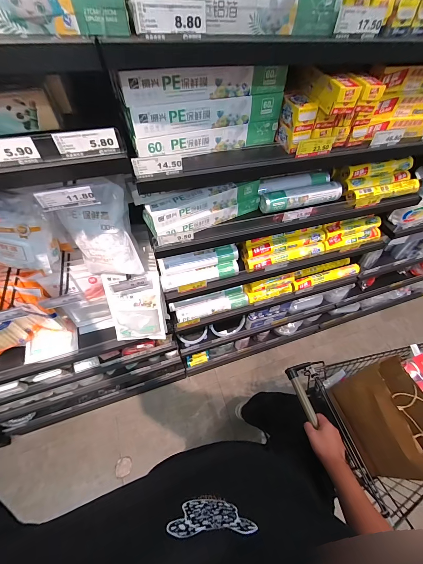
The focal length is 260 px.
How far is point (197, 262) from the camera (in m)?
0.811
